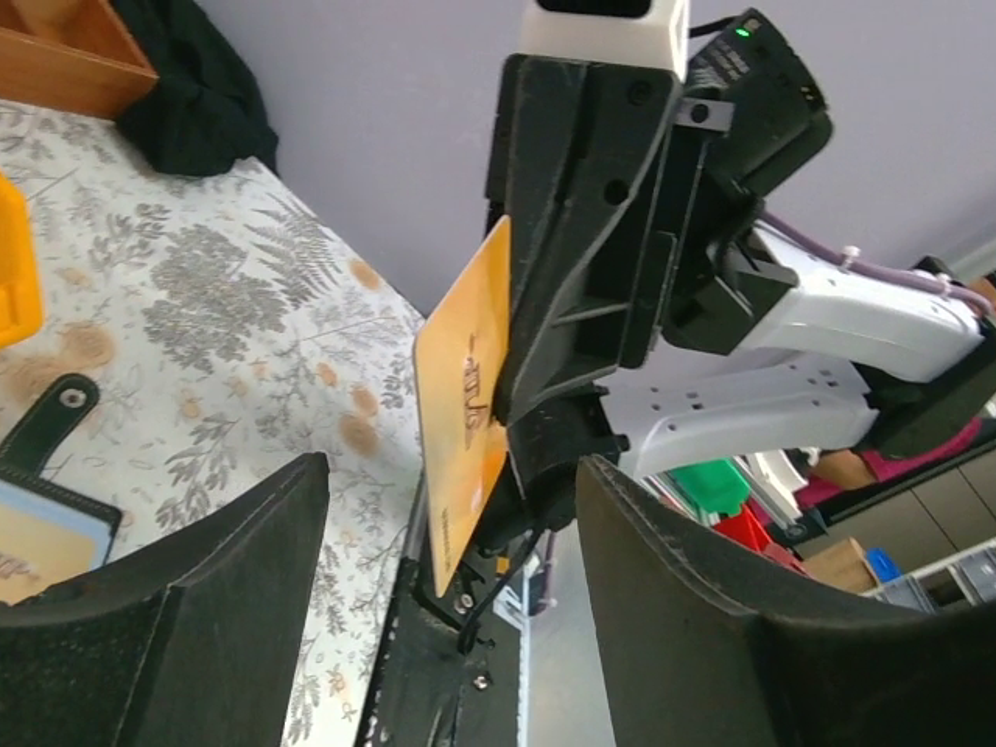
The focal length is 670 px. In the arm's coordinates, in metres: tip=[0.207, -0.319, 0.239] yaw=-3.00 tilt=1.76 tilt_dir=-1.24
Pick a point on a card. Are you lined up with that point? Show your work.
Card: at (461, 346)
Going straight down, the gripper lands at: (447, 468)
Gap right in the picture ~ -0.014 m (as if seen from straight overhead; perspective puts the point's pixel right of the landing spot)
Gap up in the picture ~ 0.014 m
Picture right, in the arm's axes = (cos(yaw), sin(yaw)) = (cos(-3.00), sin(-3.00)) = (-0.990, -0.141)
Picture up, in the arm's axes = (-sin(yaw), cos(yaw)) = (0.141, -0.990)
Move = gap right * picture right + gap up * picture up = -0.014 * (-0.990, -0.141) + 0.014 * (0.141, -0.990) = (0.016, -0.012) m
New position = tip + move = (0.207, -0.319) + (0.016, -0.012) = (0.223, -0.331) m
Length of the move = sqrt(0.016**2 + (-0.012)**2) = 0.02000 m
Lined up (within 0.02 m)? 0.02000 >= 0.02, so no
